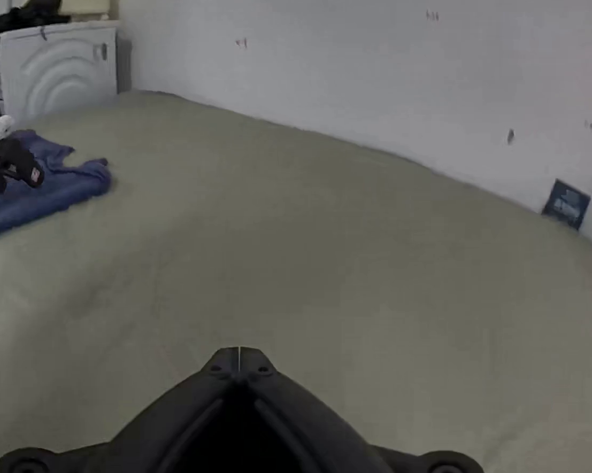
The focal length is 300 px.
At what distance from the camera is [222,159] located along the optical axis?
62.6 cm

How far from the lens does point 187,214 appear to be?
1.415 ft

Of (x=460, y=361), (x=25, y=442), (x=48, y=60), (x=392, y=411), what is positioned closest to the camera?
(x=25, y=442)

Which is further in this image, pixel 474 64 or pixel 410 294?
pixel 474 64

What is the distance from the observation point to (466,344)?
32.8cm

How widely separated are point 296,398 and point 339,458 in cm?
2.7

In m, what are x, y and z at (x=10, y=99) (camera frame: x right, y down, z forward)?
(-0.975, -0.475, 0.652)

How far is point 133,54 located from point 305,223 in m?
1.324

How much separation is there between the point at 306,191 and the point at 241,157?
0.186 m

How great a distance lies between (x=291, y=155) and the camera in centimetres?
72.5

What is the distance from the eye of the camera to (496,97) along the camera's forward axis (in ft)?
2.477

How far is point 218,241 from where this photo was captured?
0.397 meters

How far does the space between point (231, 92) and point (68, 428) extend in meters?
1.164

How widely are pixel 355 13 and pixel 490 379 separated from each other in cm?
98.9

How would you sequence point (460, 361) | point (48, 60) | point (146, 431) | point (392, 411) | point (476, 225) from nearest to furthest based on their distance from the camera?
point (146, 431)
point (392, 411)
point (460, 361)
point (476, 225)
point (48, 60)

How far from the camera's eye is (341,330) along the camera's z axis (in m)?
0.320

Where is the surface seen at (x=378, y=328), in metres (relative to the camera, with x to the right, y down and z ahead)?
(0.095, 0.104, 0.329)

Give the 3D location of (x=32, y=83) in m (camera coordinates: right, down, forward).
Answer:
(-0.932, -0.558, 0.712)

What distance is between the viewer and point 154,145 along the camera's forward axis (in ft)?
2.042

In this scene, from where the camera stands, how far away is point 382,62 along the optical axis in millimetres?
837

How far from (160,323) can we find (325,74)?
93.0 centimetres

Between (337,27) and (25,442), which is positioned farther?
(337,27)

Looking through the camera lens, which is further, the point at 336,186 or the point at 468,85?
the point at 468,85
